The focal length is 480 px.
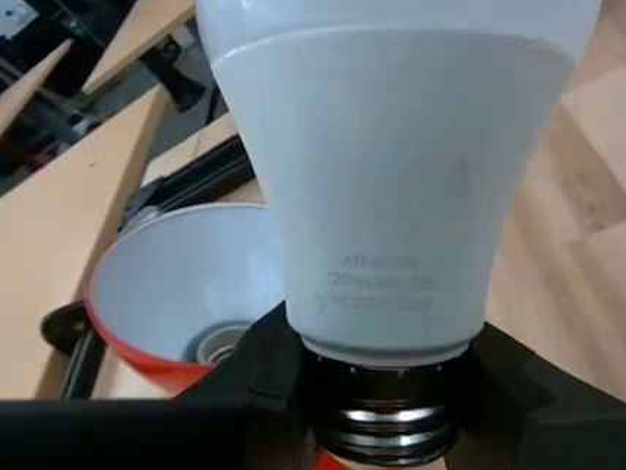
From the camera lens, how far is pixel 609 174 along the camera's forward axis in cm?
26.9

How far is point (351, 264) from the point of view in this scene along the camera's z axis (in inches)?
2.62

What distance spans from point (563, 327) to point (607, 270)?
39 millimetres

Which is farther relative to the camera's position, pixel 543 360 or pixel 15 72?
pixel 15 72

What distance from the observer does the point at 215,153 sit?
550 mm

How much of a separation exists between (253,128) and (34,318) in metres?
0.64

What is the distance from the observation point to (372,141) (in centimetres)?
5.9

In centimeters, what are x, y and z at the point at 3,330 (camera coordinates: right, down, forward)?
(-40.2, 12.4, 62.8)

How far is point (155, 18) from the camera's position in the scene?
1836 mm

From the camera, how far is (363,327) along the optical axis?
6.9 cm

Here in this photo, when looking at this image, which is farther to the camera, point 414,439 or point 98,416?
point 414,439

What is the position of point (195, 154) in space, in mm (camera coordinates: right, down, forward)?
(-156, -107, 637)

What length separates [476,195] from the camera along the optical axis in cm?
6.3

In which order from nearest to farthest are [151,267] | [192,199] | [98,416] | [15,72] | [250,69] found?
[98,416], [250,69], [151,267], [192,199], [15,72]

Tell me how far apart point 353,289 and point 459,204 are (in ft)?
0.06

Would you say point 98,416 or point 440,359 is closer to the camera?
point 98,416

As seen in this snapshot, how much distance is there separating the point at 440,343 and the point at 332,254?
0.071 ft

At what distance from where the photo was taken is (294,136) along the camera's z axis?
0.06m

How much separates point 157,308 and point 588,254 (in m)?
0.23

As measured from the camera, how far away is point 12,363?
551mm

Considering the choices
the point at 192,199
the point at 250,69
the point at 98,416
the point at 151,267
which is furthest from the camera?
the point at 192,199

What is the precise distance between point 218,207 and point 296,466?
0.752ft

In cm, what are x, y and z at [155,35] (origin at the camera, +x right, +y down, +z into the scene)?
(-54.6, -69.3, 165.9)
